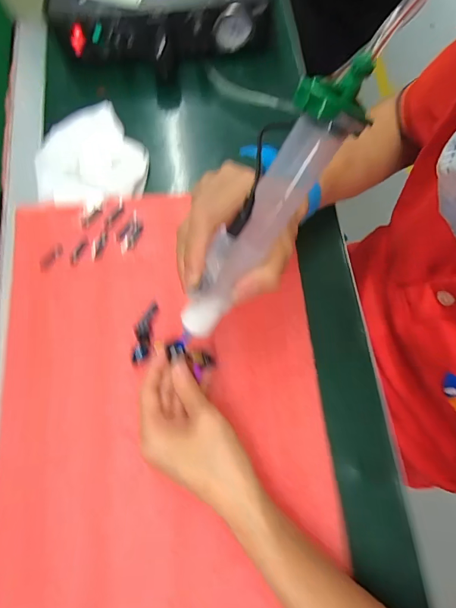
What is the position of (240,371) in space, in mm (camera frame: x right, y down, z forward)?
(9, 55, 300)

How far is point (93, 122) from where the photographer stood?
0.345 metres

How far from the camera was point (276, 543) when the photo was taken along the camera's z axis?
22.3 centimetres

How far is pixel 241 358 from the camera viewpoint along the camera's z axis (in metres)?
0.300

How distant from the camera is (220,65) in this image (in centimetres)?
40.2

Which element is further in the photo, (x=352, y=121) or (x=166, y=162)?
(x=166, y=162)

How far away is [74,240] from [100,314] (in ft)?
0.251

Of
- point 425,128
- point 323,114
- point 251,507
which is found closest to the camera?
point 323,114

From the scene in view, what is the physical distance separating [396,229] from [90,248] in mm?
290

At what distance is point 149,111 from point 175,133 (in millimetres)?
50

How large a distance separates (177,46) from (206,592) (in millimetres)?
502

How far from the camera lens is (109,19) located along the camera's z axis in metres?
0.336

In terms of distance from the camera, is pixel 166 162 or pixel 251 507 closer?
pixel 251 507

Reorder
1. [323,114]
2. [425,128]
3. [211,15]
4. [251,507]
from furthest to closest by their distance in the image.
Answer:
[211,15]
[425,128]
[251,507]
[323,114]

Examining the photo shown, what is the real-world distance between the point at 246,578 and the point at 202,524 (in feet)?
0.154

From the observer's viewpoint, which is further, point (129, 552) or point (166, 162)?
point (166, 162)

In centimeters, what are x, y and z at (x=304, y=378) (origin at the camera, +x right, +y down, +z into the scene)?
(6.2, 6.1, 30.3)

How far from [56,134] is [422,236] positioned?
0.357 meters

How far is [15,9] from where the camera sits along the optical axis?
0.417 metres

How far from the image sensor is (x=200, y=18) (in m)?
0.341

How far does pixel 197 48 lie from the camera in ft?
1.215

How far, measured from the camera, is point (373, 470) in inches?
11.66

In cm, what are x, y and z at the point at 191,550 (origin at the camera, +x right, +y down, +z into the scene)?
(-2.9, 18.6, 27.7)
